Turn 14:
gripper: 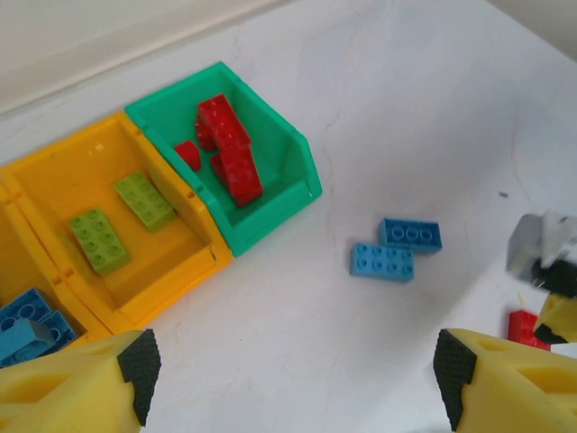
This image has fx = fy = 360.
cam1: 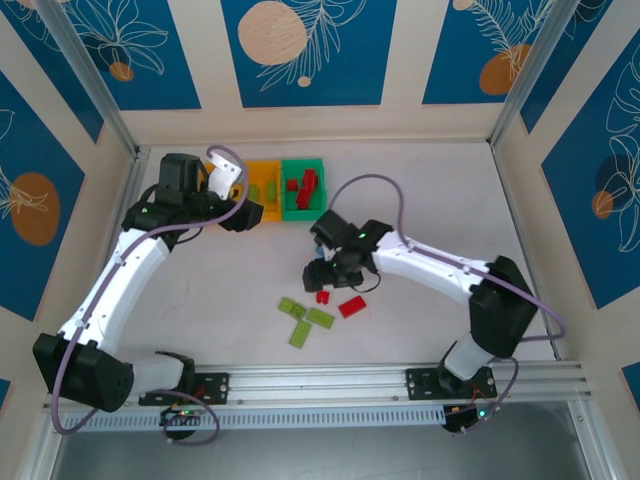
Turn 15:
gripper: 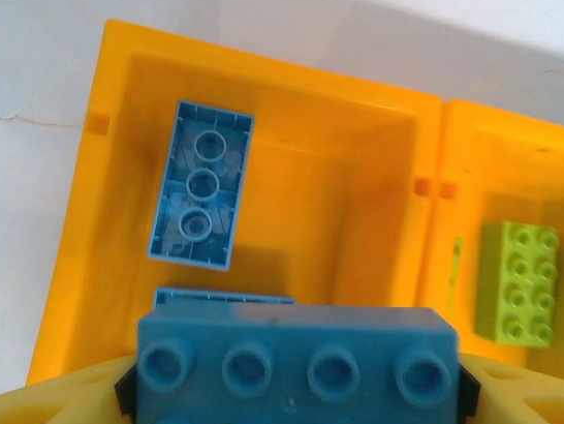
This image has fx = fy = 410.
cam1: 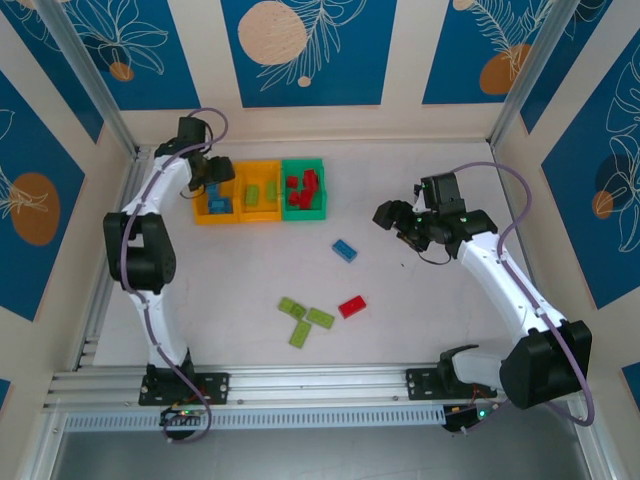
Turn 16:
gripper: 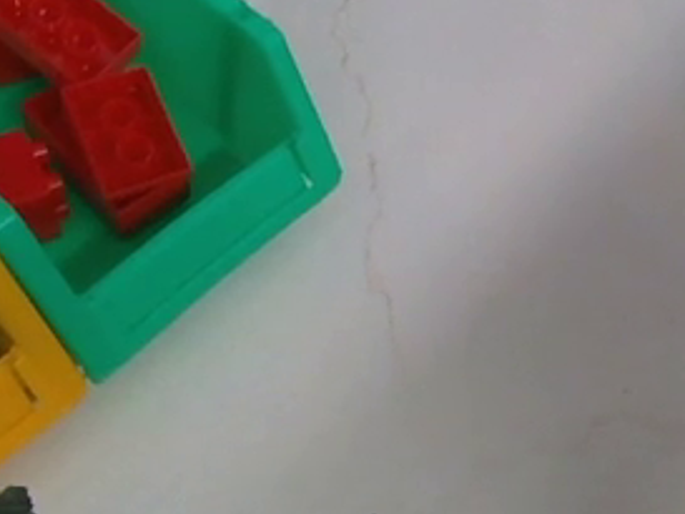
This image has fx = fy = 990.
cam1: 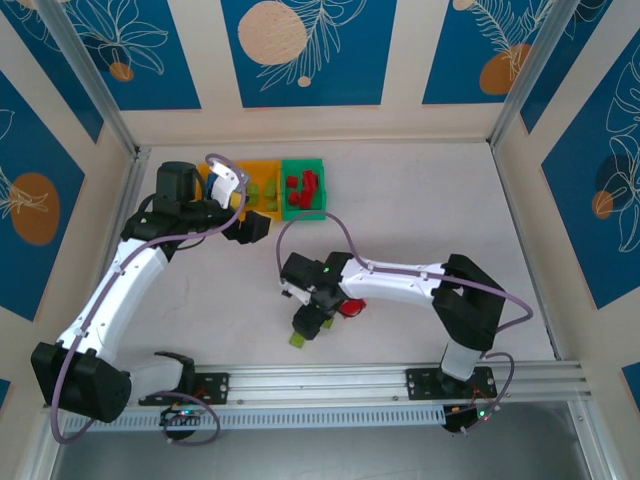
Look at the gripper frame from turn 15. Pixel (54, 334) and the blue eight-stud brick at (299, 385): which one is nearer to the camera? blue eight-stud brick at (299, 385)
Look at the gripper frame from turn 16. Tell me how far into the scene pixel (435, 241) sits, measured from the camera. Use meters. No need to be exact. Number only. 0.42
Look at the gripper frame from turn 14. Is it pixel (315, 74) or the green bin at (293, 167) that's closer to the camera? green bin at (293, 167)
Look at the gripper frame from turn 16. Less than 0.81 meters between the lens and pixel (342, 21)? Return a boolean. true
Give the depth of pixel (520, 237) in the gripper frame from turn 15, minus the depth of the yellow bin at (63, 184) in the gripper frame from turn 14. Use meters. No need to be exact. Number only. -0.14
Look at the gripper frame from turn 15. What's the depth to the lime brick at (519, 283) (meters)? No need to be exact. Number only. 0.21
